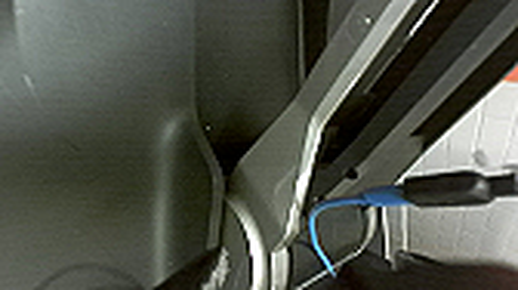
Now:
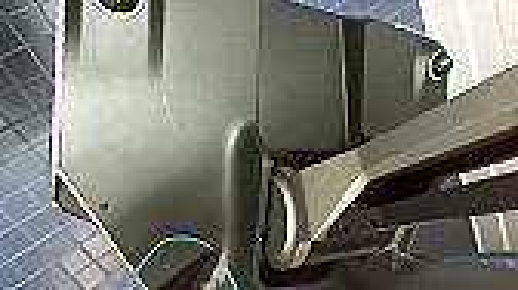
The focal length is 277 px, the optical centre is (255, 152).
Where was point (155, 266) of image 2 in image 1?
out of view
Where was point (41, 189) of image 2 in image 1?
out of view
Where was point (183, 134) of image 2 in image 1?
[76, 141]
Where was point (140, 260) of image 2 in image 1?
out of view
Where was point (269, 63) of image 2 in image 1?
[210, 20]
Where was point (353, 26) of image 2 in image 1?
out of view
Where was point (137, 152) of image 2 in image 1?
out of view
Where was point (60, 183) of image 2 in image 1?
out of view
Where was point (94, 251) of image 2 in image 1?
out of view
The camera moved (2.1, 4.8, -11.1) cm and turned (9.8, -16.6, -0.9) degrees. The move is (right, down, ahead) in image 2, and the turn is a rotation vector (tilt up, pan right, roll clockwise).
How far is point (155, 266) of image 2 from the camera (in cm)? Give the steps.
In image 1: out of view, so can't triangulate
Estimated depth ≈ 32.3 cm
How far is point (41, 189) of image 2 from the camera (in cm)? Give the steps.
In image 1: out of view, so can't triangulate
Estimated depth ≈ 52.7 cm
